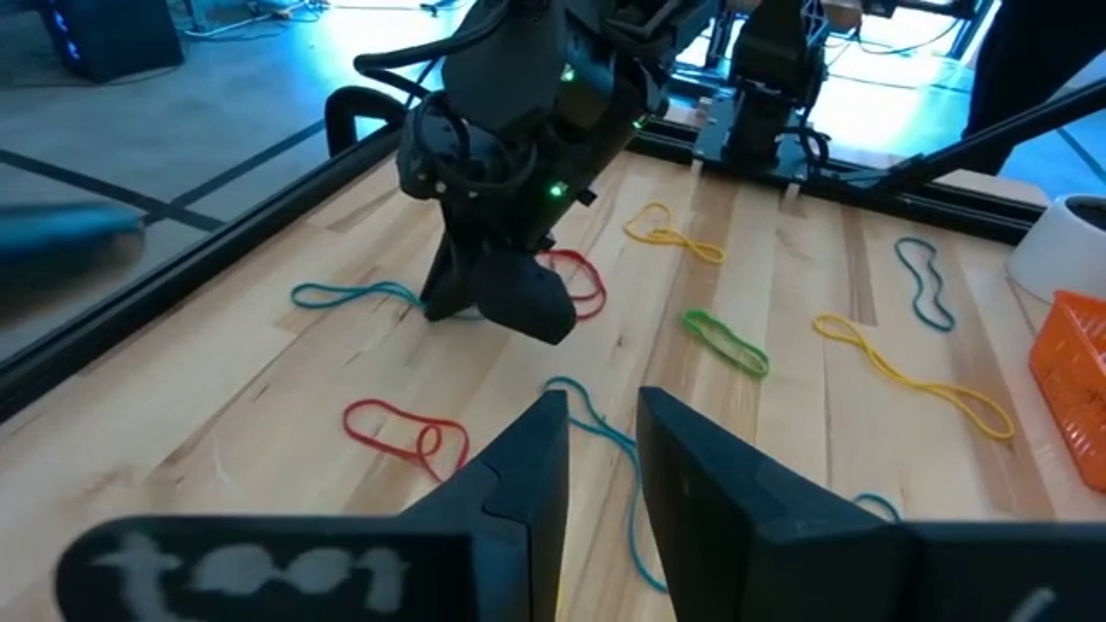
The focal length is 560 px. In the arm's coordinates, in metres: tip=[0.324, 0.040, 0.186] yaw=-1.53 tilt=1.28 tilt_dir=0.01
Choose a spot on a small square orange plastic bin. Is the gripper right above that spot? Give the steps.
Small square orange plastic bin: pixel (1068, 346)
Where the gripper would land: below the image
Offset right in the image ≈ 0.363 m
Offset up in the image ≈ 0.224 m
Image right, in the arm's axes = (cos(yaw), sin(yaw)) = (cos(-1.53), sin(-1.53)) = (0.041, -0.999)
Image up, in the arm's axes = (-sin(yaw), cos(yaw)) = (0.999, 0.041)
Move = offset right · image right + offset up · image up = 0.363 · (0.041, -0.999) + 0.224 · (0.999, 0.041) = (0.239, -0.353) m
Target = tip + move = (0.324, 0.040) + (0.239, -0.353) = (0.563, -0.313) m
Length of the move = √(0.239² + (-0.353)²) = 0.426 m
Lined up (within 0.02 m)? 0.426 ≥ 0.02, so no
